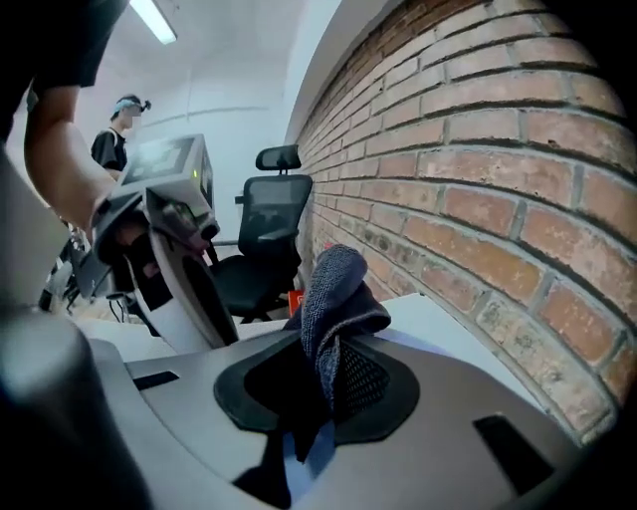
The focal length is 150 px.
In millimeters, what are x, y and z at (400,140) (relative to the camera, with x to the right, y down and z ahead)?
(168, -240, 241)

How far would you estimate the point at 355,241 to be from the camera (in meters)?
0.450

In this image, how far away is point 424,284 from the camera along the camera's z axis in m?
0.229

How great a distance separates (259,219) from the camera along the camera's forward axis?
928mm

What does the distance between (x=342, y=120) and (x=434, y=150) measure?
443 millimetres

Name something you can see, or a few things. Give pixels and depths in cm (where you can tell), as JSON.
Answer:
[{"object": "bunched cloth", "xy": [333, 290], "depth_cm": 9.4}, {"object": "brick wall", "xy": [478, 170]}, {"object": "black office chair", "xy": [267, 234], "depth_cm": 51.6}]

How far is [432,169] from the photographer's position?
19.3cm

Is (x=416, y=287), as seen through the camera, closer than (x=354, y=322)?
No

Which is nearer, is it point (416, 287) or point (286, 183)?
point (416, 287)

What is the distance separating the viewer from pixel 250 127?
5.263 ft

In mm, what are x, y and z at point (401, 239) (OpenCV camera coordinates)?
(166, -36, 279)

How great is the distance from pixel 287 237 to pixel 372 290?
351mm

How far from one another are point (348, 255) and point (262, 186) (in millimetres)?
1032

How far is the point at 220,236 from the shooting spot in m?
2.151

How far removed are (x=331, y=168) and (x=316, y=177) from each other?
24.2cm

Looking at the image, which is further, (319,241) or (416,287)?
(319,241)

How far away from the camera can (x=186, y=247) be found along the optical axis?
0.350 feet

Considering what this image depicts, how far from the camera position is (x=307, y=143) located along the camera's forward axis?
3.230 feet
